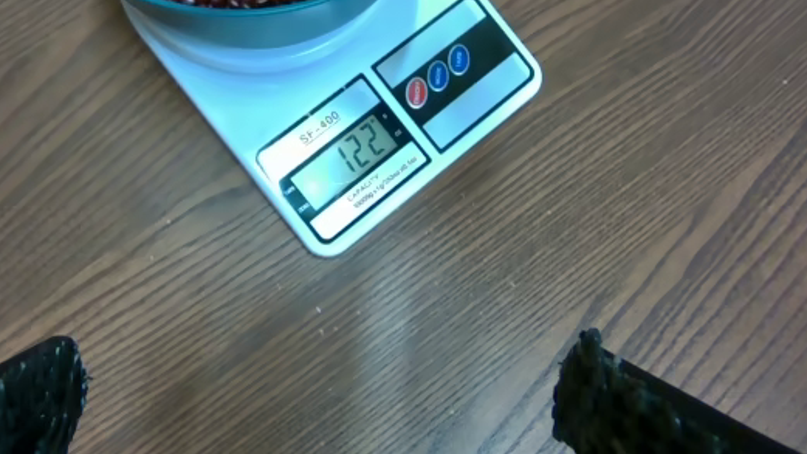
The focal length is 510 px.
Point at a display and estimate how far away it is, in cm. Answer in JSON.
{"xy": [361, 147], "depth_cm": 24.6}
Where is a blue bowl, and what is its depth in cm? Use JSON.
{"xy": [278, 27], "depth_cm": 18.6}
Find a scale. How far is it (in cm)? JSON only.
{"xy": [347, 112], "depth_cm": 24.7}
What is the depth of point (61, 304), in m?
0.246
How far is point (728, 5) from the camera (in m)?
0.287
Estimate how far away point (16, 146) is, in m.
0.261
